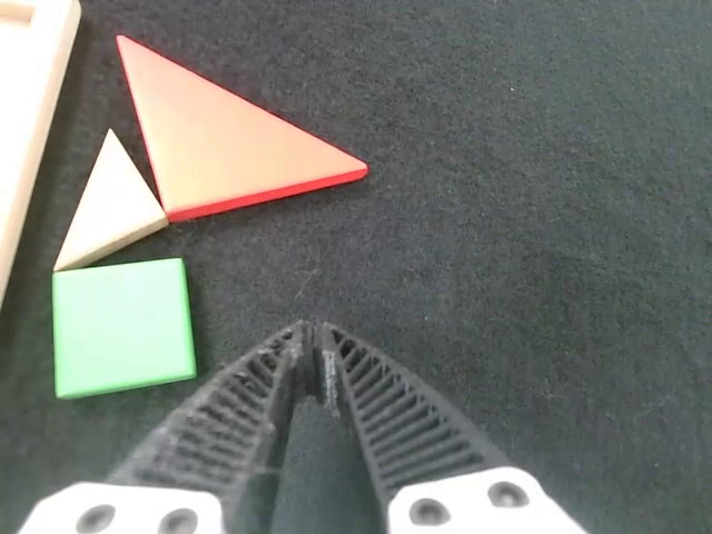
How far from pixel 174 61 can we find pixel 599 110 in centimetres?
16.5

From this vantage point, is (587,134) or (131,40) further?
(587,134)

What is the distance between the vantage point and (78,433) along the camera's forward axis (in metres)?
0.137

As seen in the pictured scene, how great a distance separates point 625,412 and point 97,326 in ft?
0.558

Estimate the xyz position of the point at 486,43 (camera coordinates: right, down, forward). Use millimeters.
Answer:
(55, -86, 203)

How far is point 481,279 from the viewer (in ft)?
0.563

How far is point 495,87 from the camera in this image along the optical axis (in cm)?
19.8

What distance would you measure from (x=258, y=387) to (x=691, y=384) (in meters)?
0.162

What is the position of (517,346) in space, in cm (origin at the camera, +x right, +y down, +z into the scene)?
(5.6, 2.9, 17.0)

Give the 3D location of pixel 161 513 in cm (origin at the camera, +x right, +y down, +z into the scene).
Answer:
(-2.6, 3.5, 7.0)

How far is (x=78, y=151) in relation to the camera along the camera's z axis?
156 millimetres

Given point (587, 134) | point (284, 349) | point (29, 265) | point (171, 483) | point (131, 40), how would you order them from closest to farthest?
1. point (171, 483)
2. point (284, 349)
3. point (29, 265)
4. point (131, 40)
5. point (587, 134)

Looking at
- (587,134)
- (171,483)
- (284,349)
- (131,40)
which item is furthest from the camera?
(587,134)

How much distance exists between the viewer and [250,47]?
18.0 cm

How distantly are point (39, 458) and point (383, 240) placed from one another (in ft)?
0.378

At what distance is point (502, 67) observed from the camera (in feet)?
0.661

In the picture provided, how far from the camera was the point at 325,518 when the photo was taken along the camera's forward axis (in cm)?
14.6

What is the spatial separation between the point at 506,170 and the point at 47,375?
0.163 meters

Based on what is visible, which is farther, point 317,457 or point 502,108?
point 502,108

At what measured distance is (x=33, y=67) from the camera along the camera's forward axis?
157mm

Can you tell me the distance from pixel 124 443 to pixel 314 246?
78 millimetres

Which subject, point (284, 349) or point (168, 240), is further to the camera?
point (168, 240)

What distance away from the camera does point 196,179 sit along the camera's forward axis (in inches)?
6.30
